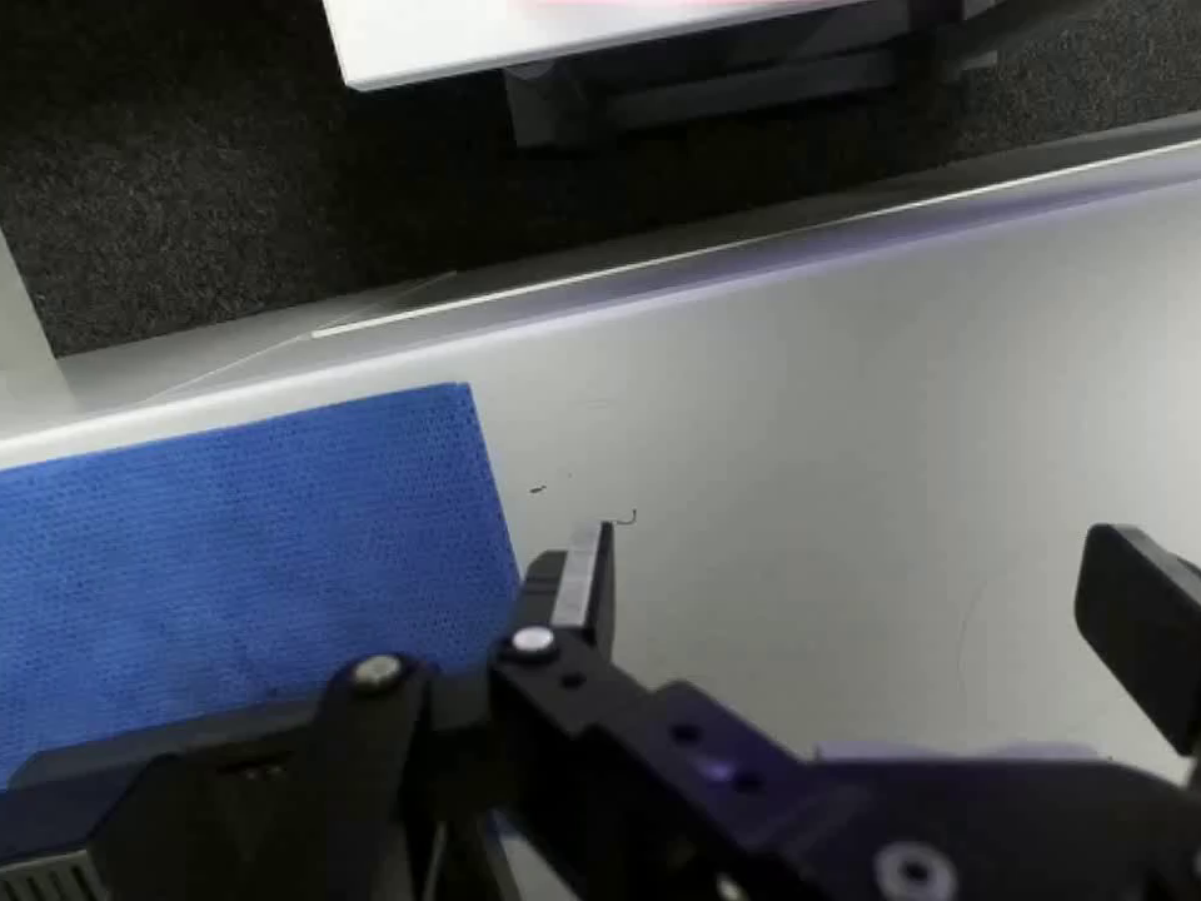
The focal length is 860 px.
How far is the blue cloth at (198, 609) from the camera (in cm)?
35.1
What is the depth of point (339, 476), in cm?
32.1
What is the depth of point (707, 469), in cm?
32.8
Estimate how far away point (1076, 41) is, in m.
1.156
